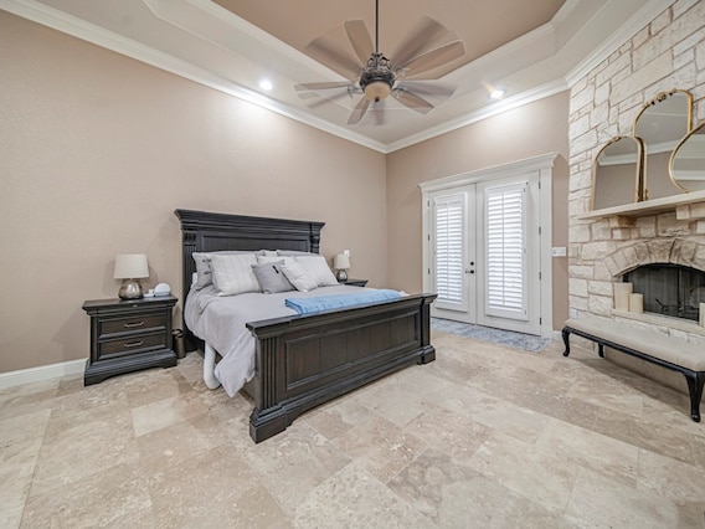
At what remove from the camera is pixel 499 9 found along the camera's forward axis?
275 centimetres

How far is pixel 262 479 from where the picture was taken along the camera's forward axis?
4.79 feet

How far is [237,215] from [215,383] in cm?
216

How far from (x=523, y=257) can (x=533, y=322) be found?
35.0 inches

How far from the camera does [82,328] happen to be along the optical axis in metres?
2.75

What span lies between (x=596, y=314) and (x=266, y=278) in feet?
12.2

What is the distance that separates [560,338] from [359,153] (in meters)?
4.24

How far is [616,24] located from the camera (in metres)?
2.83

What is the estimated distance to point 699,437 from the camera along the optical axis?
1.80m

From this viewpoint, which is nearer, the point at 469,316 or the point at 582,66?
the point at 582,66

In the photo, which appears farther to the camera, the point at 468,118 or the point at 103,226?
the point at 468,118

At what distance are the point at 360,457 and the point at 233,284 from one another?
2039 mm

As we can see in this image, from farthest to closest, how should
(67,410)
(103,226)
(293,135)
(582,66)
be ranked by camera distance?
(293,135)
(582,66)
(103,226)
(67,410)

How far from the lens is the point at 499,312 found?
432 cm

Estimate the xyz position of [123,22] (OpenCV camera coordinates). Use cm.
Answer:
(-220, -231, 272)

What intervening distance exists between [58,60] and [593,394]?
5527 mm

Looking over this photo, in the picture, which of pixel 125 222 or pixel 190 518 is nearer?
pixel 190 518

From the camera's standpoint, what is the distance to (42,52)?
257cm

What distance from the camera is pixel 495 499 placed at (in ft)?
4.44

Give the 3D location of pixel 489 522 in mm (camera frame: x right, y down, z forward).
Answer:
(578, 1091, 1234)

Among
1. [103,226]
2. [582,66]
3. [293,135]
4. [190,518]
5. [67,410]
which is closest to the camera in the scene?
[190,518]

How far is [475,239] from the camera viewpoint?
15.0 ft

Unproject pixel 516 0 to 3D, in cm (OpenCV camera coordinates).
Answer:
(149, -240, 266)
